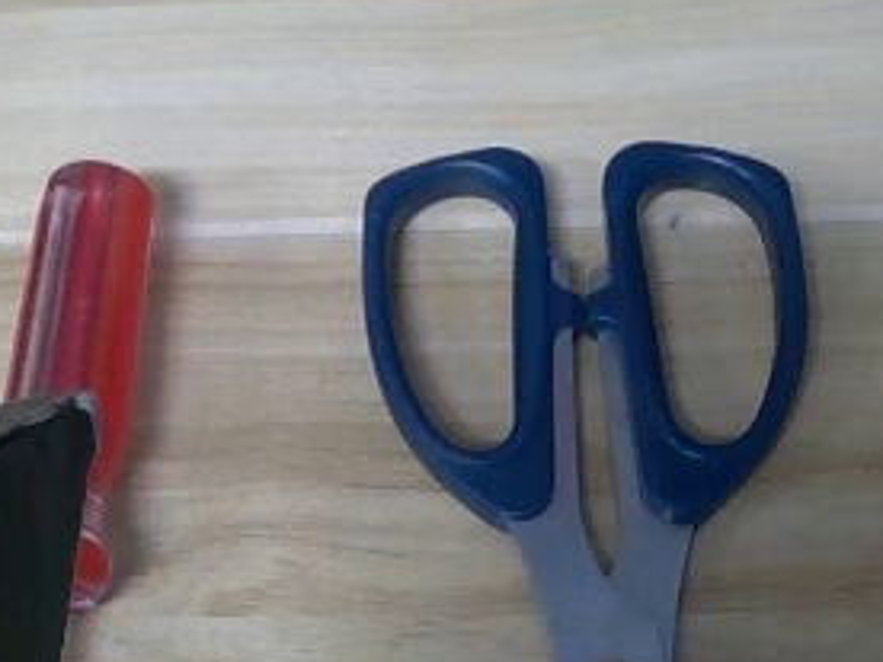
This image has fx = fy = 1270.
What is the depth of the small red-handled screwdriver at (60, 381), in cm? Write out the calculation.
Physical size ≈ 2.3 cm
Edge pixels: (10, 374), (140, 392)
Apparent size = √((140 - 10)² + (392 - 374)²) = 131 px
Distance from the camera = focal length · physical size / apparent size = 1270 · 2.3 / 131 = 22.3 cm
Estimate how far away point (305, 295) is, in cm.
24.2
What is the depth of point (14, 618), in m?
0.08
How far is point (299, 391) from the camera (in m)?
0.23
